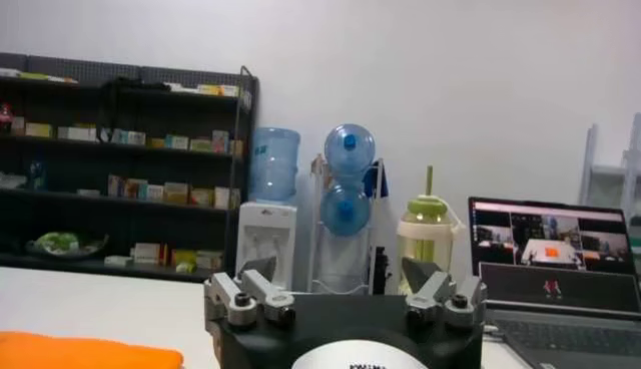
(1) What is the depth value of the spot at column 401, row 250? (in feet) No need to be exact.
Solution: 2 feet
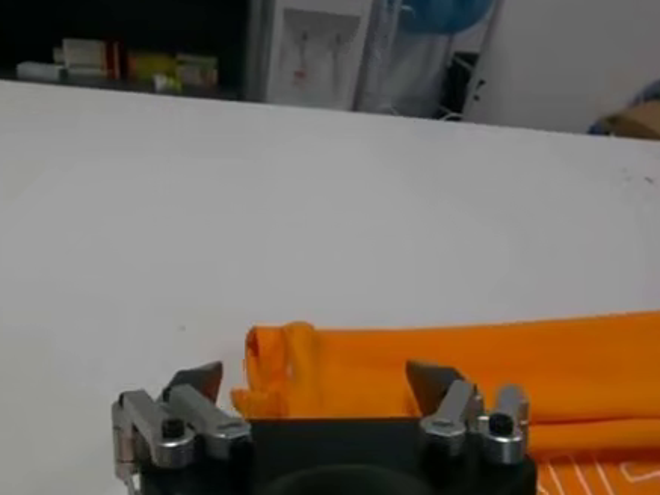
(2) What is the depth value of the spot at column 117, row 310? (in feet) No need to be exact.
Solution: 1 foot
